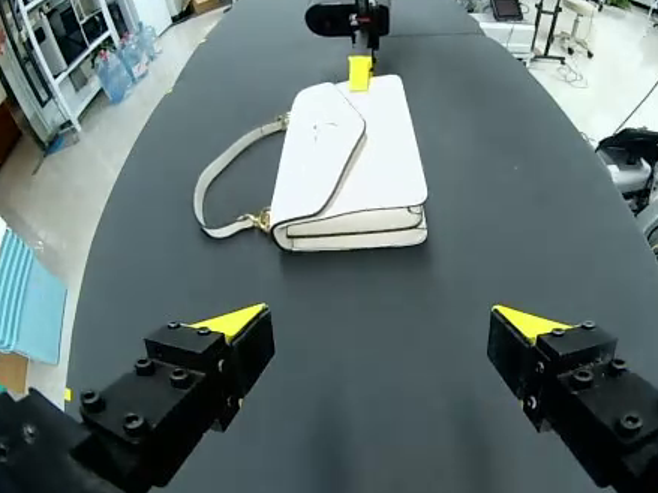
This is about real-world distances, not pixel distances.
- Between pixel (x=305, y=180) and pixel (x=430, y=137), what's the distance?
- ~17.9 centimeters
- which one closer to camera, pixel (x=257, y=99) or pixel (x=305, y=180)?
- Pixel (x=305, y=180) is closer to the camera.
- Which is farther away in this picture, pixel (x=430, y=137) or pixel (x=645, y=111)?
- Probably pixel (x=645, y=111).
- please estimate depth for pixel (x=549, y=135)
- The camera is 32.0 centimeters from pixel (x=549, y=135).
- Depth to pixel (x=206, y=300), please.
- Pixel (x=206, y=300) sits about 29.3 centimeters away.
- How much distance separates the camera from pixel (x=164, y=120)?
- Looks like 48.5 centimeters.
